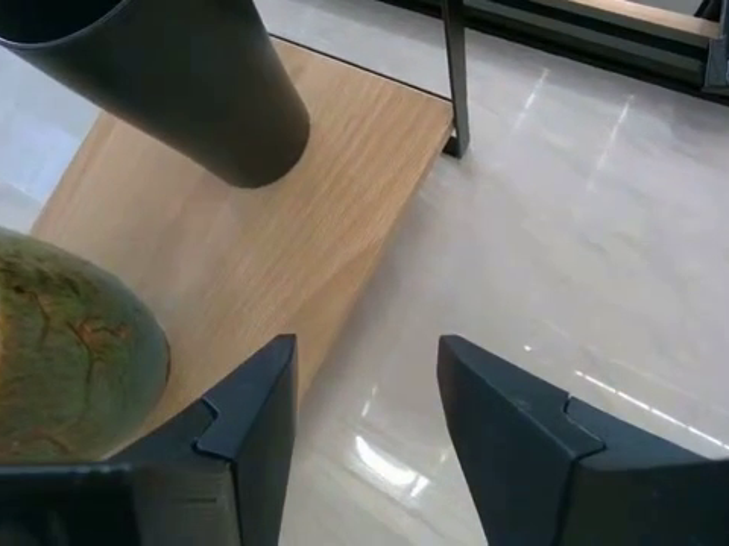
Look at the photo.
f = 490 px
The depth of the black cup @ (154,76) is 15.3 centimetres.
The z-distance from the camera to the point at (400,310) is 27.1 centimetres.
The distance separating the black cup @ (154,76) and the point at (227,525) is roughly 14.5 centimetres.
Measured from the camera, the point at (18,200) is 34.9 centimetres away.
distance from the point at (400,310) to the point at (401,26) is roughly 17.9 centimetres
